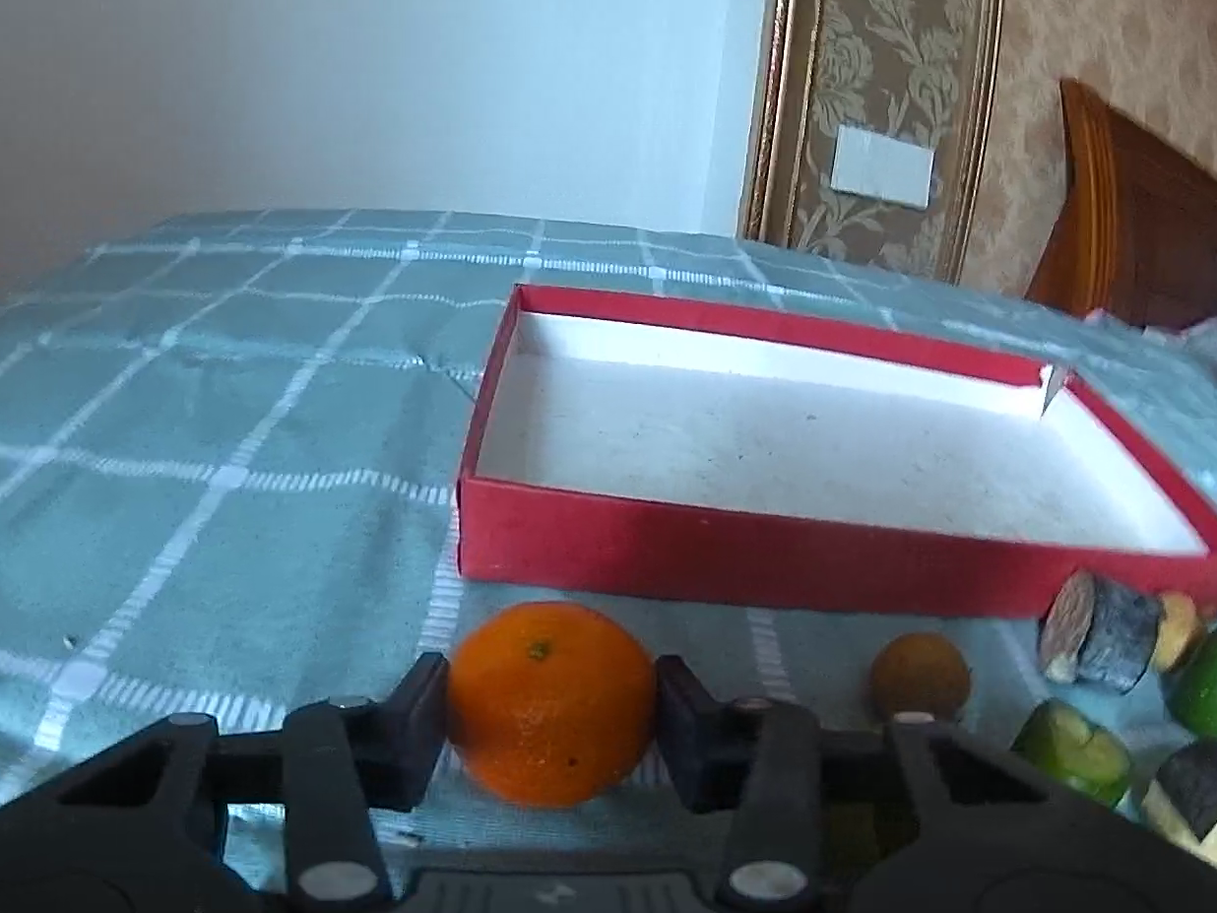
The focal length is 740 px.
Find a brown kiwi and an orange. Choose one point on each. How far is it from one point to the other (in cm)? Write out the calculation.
Brown kiwi: at (920, 678), depth ~ 16.1 cm
Orange: at (550, 702), depth ~ 12.7 cm
Difference in the image plane ~ 9.1 cm
Depth difference = 16.1 - 12.7 = 3.4 cm
Total distance = sqrt(difference in the image plane**2 + depth difference**2) = sqrt(9.1**2 + 3.4**2) = 9.7 cm
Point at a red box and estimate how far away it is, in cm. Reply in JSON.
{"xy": [772, 559], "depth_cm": 19.5}
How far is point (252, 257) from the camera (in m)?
0.490
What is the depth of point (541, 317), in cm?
34.7
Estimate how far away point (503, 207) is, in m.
0.862
